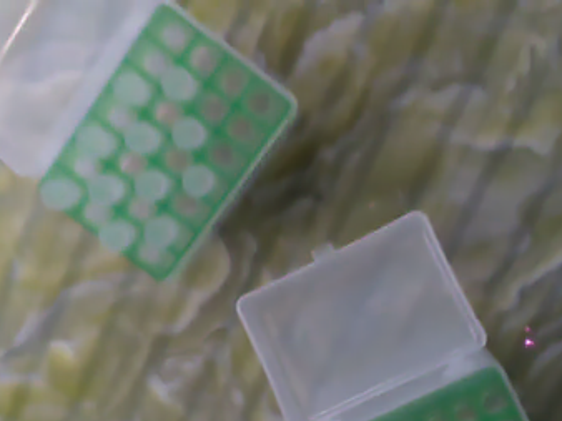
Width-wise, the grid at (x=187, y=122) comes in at 85 millimeters.
